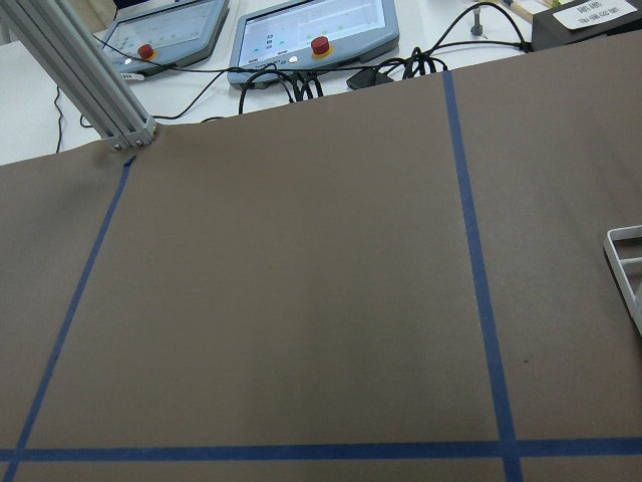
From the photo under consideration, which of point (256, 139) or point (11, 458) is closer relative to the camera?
point (11, 458)

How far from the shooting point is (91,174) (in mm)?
604

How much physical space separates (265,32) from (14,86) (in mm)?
678

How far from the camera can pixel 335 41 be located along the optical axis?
0.757m

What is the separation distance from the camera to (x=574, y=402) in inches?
11.77

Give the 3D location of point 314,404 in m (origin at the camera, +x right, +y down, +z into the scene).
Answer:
(-0.006, 0.123, 0.346)

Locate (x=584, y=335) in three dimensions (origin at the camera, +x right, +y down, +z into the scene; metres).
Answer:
(0.182, 0.067, 0.321)

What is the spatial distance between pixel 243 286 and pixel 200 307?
44 mm

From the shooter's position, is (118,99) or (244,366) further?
(118,99)

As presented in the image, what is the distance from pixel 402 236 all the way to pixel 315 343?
12.2 centimetres

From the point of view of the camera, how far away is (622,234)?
34.6 centimetres

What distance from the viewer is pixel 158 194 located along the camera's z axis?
21.34 inches

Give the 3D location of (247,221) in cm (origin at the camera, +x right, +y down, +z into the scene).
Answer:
(-7.7, -1.8, 47.6)

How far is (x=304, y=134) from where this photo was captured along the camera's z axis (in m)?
0.531

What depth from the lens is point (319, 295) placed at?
1.314ft

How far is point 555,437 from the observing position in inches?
11.44

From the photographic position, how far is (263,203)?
485 millimetres

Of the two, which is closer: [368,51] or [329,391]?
[329,391]

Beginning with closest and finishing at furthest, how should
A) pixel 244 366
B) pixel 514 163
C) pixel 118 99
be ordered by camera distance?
1. pixel 244 366
2. pixel 514 163
3. pixel 118 99

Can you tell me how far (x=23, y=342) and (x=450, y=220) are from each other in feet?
1.424

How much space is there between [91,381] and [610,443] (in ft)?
1.329

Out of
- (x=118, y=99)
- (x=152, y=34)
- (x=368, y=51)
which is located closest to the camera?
(x=118, y=99)

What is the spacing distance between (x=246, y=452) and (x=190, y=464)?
4.5 cm
